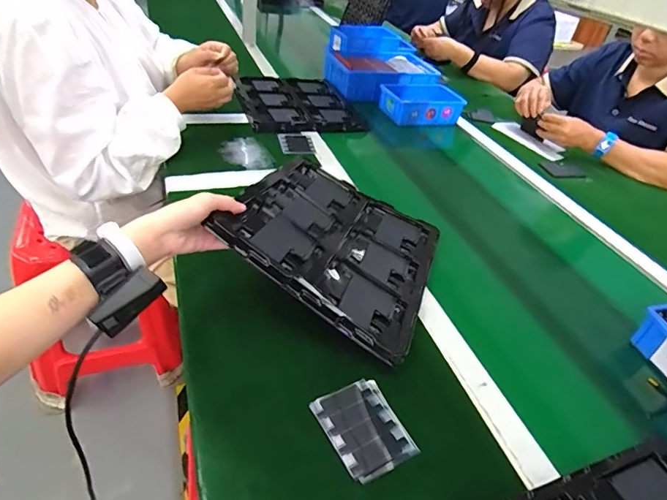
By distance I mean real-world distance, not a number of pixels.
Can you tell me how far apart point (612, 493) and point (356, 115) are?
0.94 meters

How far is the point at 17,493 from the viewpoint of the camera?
109.8 centimetres

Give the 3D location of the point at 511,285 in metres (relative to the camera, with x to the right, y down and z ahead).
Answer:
(0.661, 0.132, 1.628)

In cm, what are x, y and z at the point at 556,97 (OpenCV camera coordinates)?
(72.7, -49.6, 142.8)

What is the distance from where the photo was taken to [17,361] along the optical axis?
399 millimetres

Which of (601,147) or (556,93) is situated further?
(556,93)

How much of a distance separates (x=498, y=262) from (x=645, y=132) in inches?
25.30

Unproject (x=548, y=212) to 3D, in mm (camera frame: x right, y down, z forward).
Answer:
(717, -126, 1467)

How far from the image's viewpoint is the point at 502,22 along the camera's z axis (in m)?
1.65

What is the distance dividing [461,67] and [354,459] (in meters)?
1.54

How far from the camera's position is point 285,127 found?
100.9 centimetres

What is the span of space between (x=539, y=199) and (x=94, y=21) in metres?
1.33

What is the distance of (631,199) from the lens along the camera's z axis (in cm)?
98.0

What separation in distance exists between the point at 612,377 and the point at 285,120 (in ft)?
2.71

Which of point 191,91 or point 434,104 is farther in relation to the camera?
point 434,104

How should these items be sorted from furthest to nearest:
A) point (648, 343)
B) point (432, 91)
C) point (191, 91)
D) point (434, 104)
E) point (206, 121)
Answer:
1. point (432, 91)
2. point (434, 104)
3. point (206, 121)
4. point (191, 91)
5. point (648, 343)

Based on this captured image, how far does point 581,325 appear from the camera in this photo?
1471 millimetres

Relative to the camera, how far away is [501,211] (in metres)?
1.58

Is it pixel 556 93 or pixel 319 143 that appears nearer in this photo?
pixel 319 143

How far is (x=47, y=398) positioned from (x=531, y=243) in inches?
62.68

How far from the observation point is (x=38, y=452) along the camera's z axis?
45.30 inches

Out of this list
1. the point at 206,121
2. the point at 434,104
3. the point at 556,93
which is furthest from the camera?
the point at 556,93

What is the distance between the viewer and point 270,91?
116.5cm
